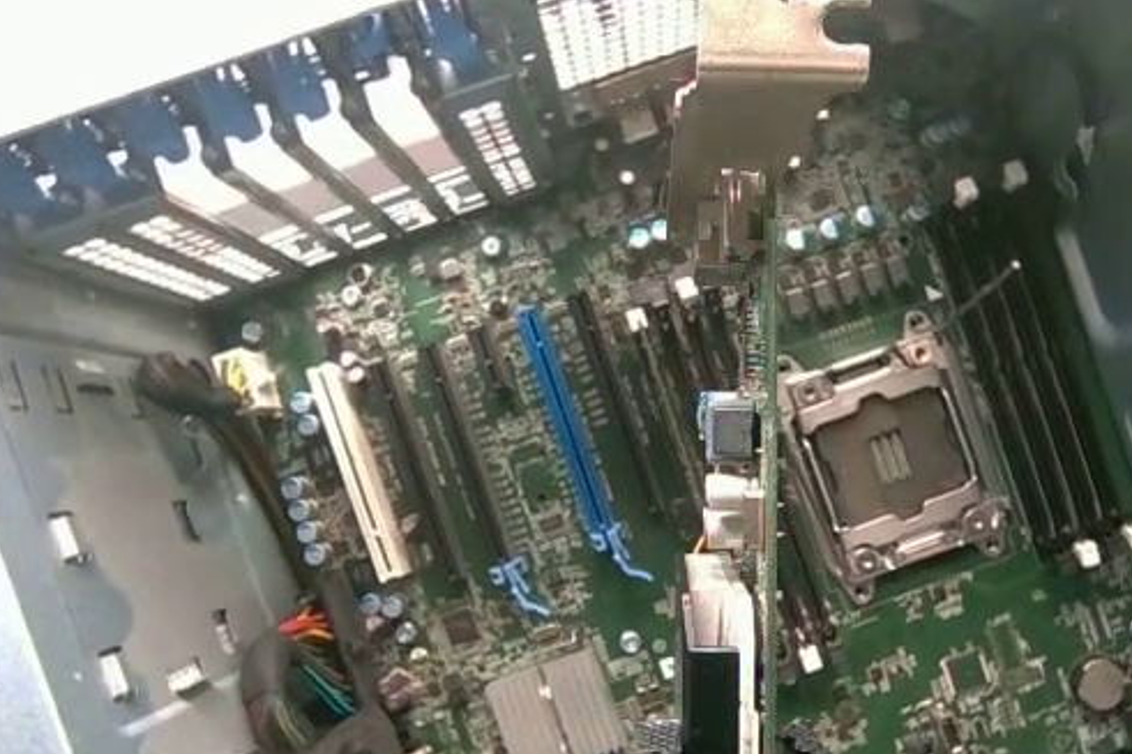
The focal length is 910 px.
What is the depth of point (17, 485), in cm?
22.5
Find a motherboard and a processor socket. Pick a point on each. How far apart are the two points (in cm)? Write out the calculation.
Motherboard: at (492, 432), depth ≈ 35.8 cm
Processor socket: at (886, 450), depth ≈ 35.9 cm
Offset in the image plane ≈ 15.6 cm
Depth offset = 35.9 − 35.8 = 0.1 cm
Straight-line distance = √(offset in the image plane² + depth offset²) = √(15.6² + 0.1²) = 15.6 cm
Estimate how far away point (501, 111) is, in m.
0.270
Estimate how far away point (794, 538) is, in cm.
35.6
